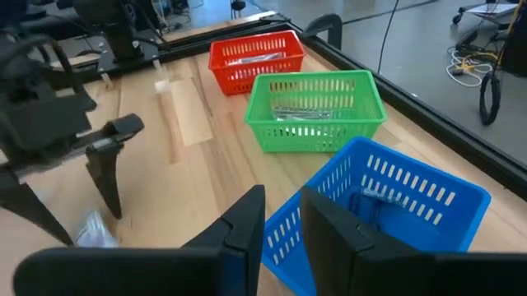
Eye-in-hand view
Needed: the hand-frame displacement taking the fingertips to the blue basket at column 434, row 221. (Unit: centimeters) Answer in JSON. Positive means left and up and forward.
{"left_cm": -14.1, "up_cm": -8.6, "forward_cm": 10.2}
